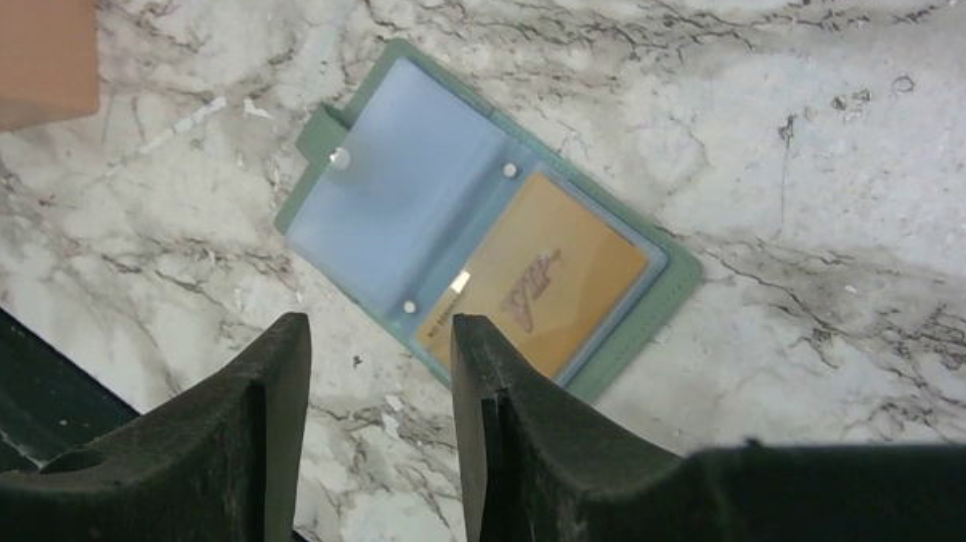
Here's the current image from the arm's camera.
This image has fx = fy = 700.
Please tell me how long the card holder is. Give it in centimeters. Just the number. 16.2
